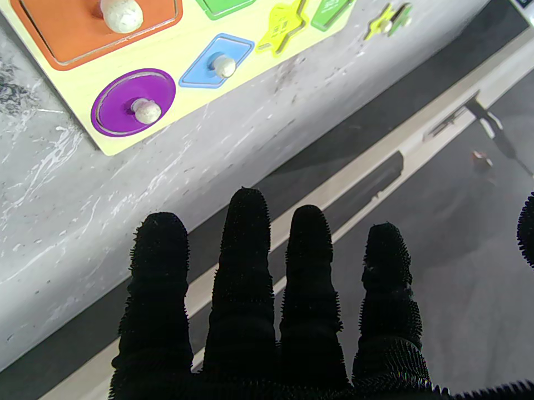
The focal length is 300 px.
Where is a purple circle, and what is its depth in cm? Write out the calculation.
Location: (144, 84)
Endpoints: (94, 126), (173, 79)
Size in pixels = √((173 − 94)² + (126 − 79)²) = 92 px
Actual size ≈ 4.9 cm
Depth = focal length × actual size / size in pixels = 300 × 4.9 / 92 = 16.0 cm
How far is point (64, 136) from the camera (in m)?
0.157
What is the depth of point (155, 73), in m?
0.161
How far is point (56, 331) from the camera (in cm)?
39.3
